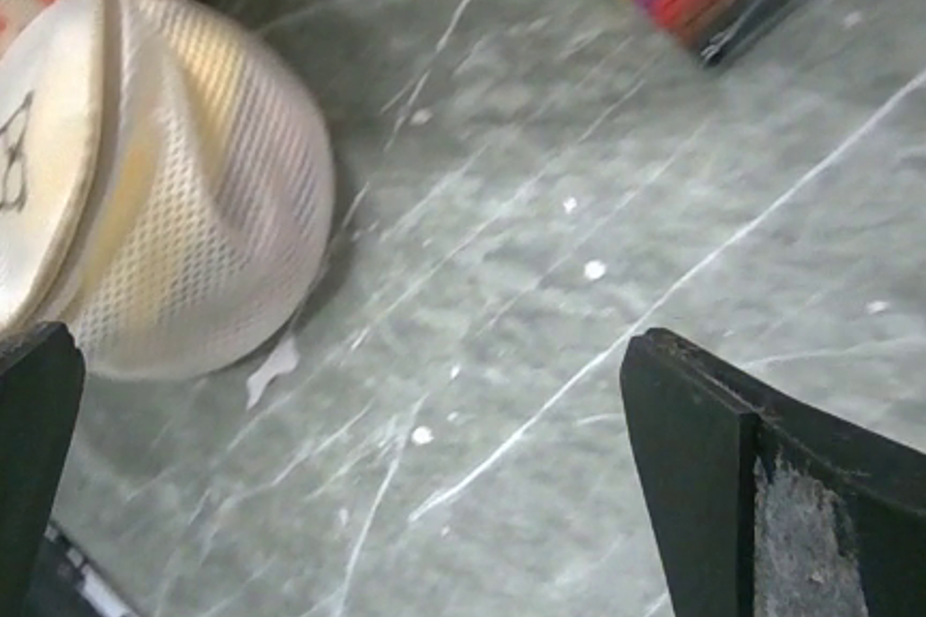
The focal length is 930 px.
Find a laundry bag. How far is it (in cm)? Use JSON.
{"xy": [144, 178], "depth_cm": 34.7}
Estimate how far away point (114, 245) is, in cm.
34.8
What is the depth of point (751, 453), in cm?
9.5
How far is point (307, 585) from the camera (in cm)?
37.7
